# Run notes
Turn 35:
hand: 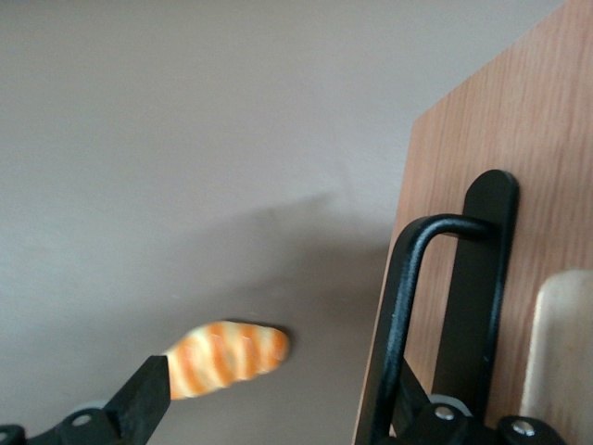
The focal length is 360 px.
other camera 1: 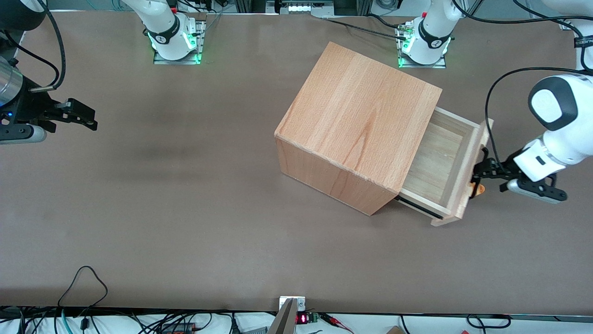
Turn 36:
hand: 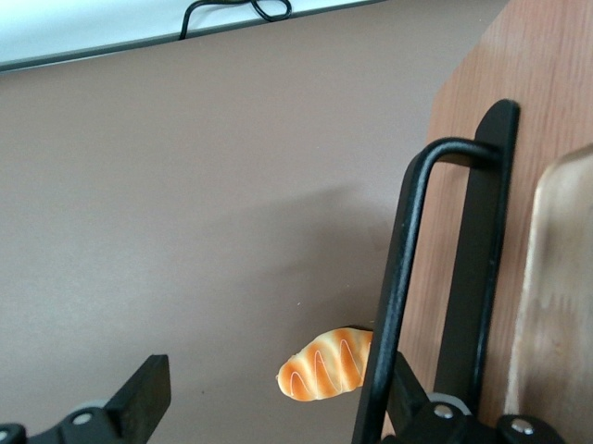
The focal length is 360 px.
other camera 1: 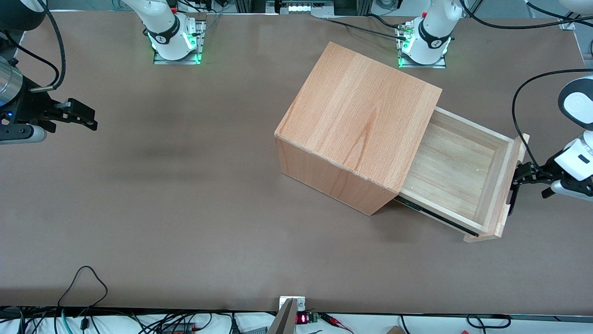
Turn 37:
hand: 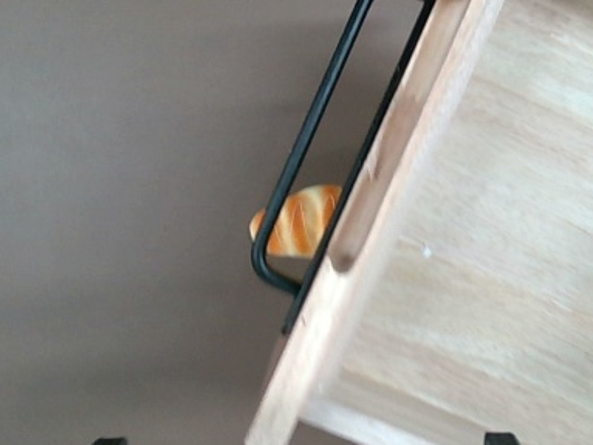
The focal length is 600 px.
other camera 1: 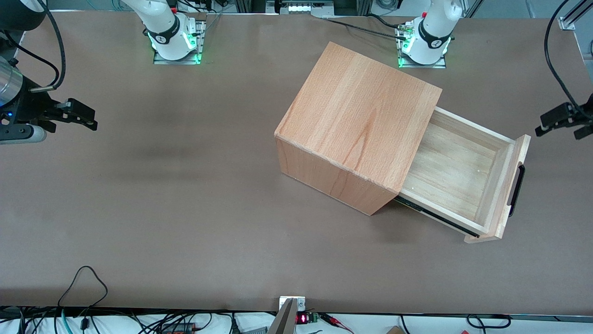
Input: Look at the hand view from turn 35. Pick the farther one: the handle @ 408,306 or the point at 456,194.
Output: the point at 456,194
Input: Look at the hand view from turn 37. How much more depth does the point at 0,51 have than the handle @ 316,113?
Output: approximately 10.2 inches
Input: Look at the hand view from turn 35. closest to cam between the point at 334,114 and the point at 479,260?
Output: the point at 479,260
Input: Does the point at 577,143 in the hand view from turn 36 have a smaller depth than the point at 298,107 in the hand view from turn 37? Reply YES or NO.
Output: YES
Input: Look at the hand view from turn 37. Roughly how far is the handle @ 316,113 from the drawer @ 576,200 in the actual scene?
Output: approximately 6.6 inches
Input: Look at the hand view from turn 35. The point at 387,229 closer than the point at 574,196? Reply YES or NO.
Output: NO
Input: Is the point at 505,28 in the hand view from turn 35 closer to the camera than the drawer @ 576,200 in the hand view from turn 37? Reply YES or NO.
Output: NO
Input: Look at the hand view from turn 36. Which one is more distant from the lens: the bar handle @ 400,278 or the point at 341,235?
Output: the point at 341,235
